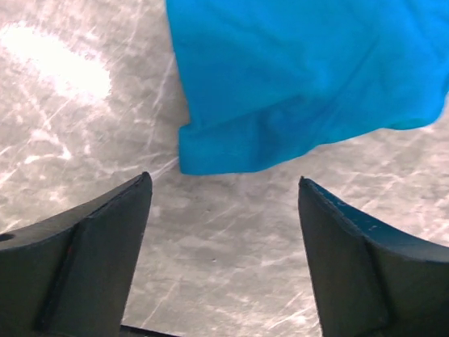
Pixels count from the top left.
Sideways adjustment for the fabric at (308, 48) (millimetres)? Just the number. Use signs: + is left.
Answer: -47
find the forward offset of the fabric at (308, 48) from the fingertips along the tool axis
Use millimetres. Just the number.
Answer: 79
